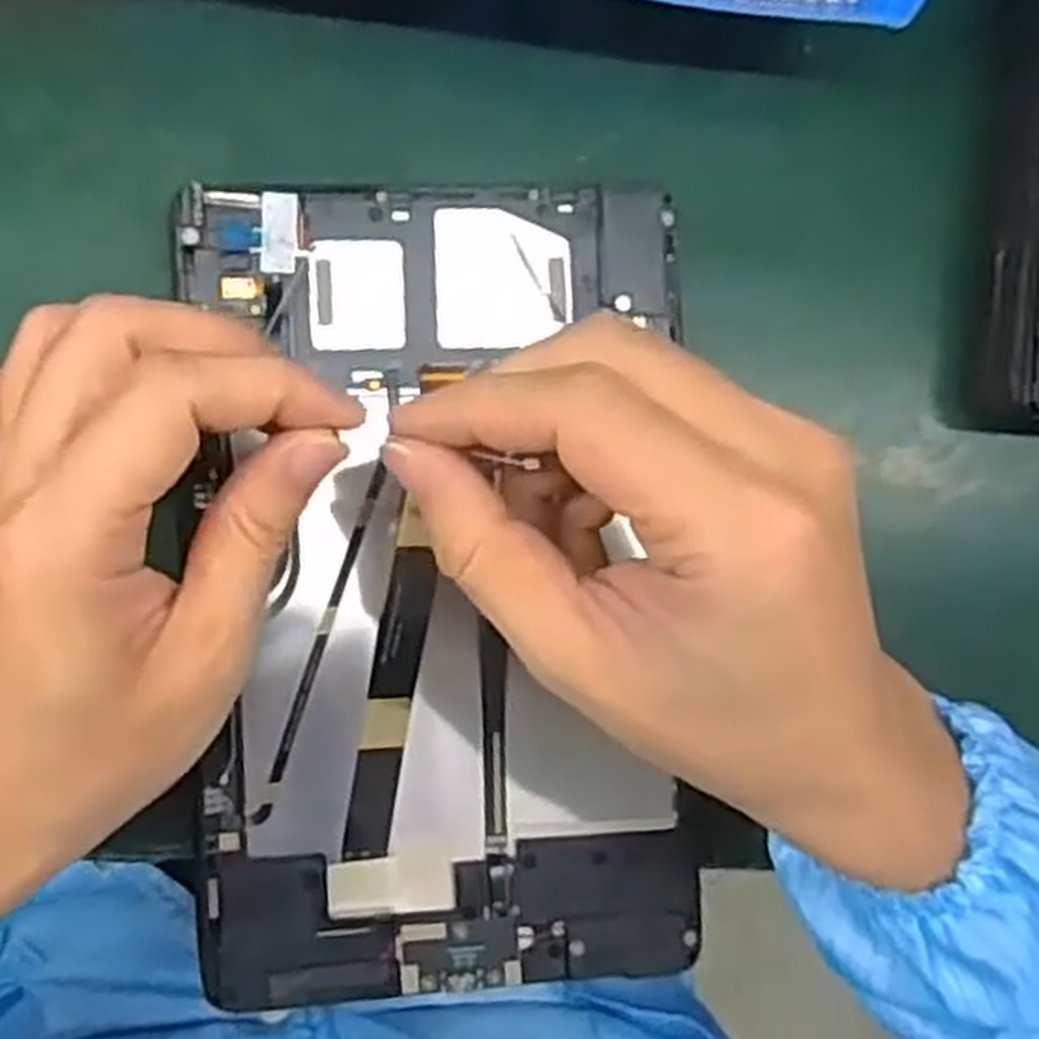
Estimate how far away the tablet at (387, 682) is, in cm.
33.4
